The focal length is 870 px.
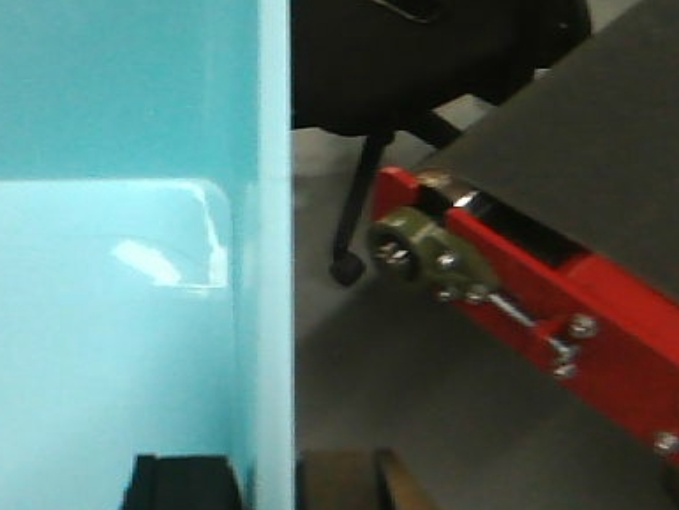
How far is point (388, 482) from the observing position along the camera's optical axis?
0.102 meters

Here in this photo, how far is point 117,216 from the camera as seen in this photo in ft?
0.795

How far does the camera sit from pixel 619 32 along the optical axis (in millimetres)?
854

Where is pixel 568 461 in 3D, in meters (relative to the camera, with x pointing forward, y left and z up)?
(1.443, -0.366, -0.333)

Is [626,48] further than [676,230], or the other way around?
[626,48]

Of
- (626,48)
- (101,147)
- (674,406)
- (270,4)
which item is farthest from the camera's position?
(626,48)

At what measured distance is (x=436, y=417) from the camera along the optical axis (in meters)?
1.492

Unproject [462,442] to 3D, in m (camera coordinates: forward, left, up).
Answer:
(1.458, -0.202, -0.309)

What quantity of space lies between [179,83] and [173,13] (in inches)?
0.74

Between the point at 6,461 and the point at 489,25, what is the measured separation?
45.95 inches

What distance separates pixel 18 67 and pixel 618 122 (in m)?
0.571

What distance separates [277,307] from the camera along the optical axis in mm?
120

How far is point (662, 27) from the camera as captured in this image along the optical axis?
0.848 meters

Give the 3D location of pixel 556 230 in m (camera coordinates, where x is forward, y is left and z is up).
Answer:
(0.629, -0.151, 0.017)

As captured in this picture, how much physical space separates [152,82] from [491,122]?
0.538 m

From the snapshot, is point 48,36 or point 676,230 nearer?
point 48,36

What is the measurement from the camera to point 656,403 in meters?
0.582

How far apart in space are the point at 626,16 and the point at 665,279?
0.380 meters

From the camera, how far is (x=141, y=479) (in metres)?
0.101

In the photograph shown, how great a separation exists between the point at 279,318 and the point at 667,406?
51.1 centimetres

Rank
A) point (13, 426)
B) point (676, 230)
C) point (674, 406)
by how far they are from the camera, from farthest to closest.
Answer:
point (676, 230)
point (674, 406)
point (13, 426)

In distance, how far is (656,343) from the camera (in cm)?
56.0

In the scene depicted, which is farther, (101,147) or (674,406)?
(674,406)
